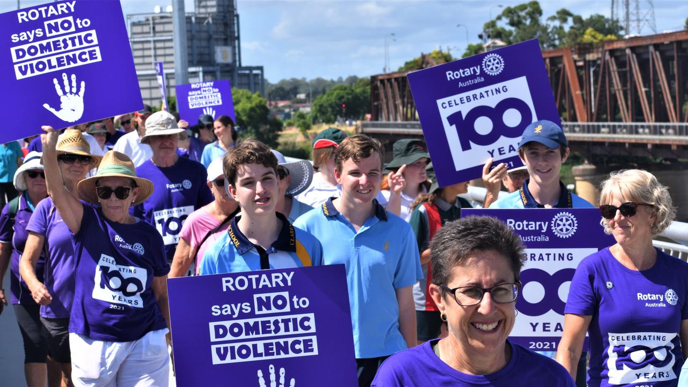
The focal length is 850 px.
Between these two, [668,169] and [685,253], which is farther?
[668,169]

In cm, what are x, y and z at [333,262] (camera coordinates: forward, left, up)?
(420, 5, -34)

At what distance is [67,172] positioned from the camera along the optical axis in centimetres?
532

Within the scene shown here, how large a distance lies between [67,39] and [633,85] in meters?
66.3

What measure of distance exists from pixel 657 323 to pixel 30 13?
398 cm

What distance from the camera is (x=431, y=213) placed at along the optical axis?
5434 millimetres

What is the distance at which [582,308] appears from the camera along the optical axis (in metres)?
3.82

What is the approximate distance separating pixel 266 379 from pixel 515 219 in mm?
1715

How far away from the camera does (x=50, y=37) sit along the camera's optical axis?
205 inches

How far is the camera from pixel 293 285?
3.59m

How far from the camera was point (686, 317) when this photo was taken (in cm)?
382

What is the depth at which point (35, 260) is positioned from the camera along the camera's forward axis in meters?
4.97

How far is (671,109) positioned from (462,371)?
57420 mm

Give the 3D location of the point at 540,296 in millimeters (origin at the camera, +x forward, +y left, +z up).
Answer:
(4574, -1063, -560)

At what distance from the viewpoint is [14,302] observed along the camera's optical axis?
5.54 m

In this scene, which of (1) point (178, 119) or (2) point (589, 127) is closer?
(1) point (178, 119)

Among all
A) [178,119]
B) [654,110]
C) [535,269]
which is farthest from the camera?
[654,110]

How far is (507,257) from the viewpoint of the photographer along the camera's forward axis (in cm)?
254

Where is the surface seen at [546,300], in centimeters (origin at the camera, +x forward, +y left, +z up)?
(456, -110, -58)

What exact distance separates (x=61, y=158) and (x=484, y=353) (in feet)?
11.9

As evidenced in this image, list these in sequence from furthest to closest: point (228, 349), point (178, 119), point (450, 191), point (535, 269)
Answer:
point (178, 119) > point (450, 191) > point (535, 269) > point (228, 349)

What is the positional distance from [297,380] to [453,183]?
2.35 metres

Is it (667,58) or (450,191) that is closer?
(450,191)
